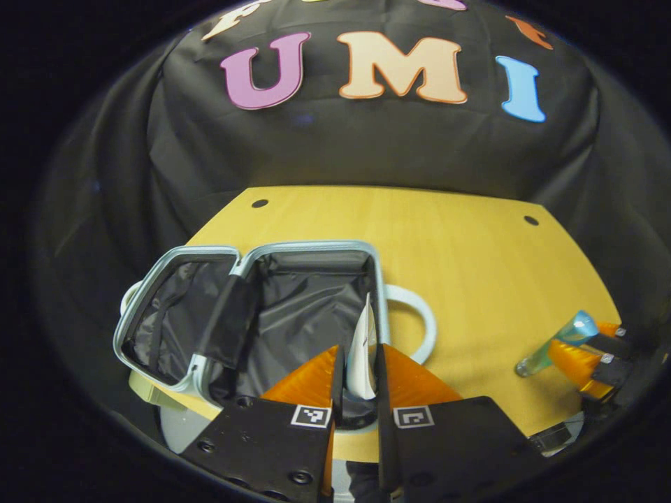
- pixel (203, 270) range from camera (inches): 15.8
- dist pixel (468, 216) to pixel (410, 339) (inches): 16.7
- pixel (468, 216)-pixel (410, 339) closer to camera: pixel (410, 339)
